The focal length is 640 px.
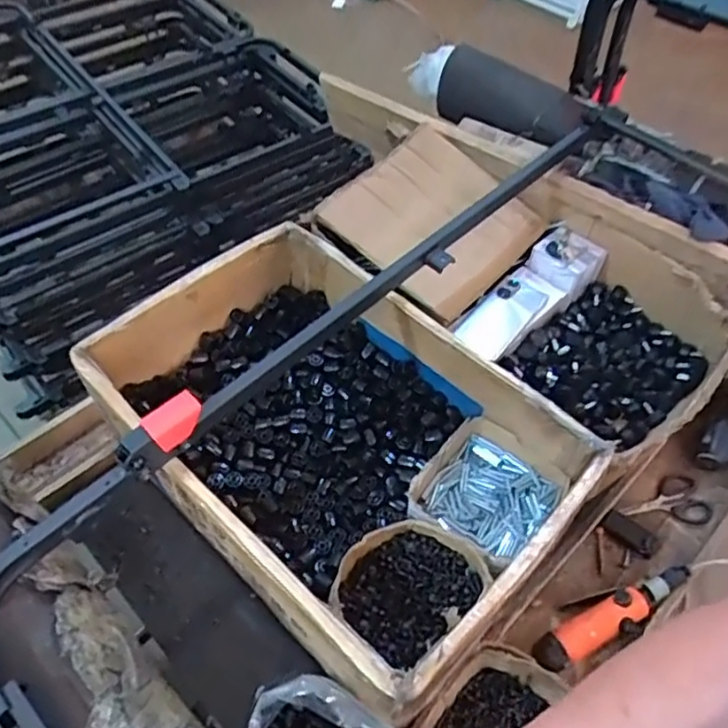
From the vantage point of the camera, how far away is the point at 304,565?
0.741 metres

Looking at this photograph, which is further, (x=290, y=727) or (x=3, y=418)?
(x=3, y=418)

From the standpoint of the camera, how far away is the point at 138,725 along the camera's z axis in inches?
19.89

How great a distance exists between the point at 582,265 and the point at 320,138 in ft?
3.540

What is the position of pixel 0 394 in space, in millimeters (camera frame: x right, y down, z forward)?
(-981, 82, 1722)

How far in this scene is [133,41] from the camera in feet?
7.660

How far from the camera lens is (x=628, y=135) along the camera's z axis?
96.3cm

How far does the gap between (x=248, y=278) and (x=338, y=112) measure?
0.486 metres

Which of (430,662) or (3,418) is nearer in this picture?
(430,662)

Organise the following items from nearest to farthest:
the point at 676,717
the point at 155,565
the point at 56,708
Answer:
1. the point at 676,717
2. the point at 56,708
3. the point at 155,565

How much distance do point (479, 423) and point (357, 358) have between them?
0.631ft

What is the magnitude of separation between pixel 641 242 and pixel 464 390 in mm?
365

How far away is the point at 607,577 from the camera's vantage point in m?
0.808

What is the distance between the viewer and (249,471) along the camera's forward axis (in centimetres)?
79.7

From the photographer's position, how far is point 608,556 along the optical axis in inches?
32.60

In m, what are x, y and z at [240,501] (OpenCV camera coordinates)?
(-0.151, 0.168, 0.778)

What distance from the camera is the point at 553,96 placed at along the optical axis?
1.081m

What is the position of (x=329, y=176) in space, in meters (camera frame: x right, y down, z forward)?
(-0.103, -0.568, 1.935)

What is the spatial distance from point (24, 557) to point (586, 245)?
82.3cm

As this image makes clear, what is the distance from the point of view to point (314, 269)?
0.917 meters

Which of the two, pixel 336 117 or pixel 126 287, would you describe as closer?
pixel 336 117

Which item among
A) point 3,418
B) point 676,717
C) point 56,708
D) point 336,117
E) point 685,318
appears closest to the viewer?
point 676,717

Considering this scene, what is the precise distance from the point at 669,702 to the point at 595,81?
108.3cm
